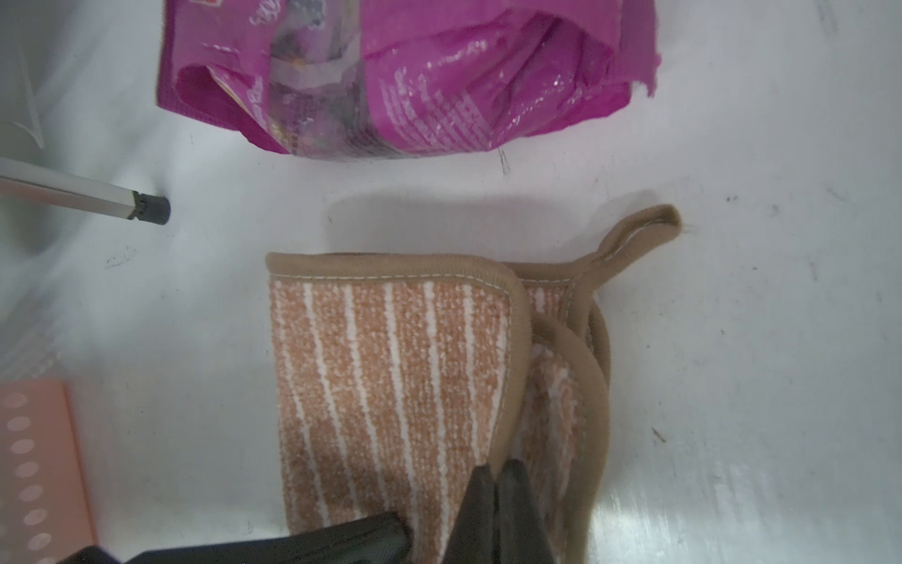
The displacement from the fingertips to the purple bag at column 415, row 74 in the end-effector frame is 0.02 m to the left, 0.10 m up and 0.03 m forward.
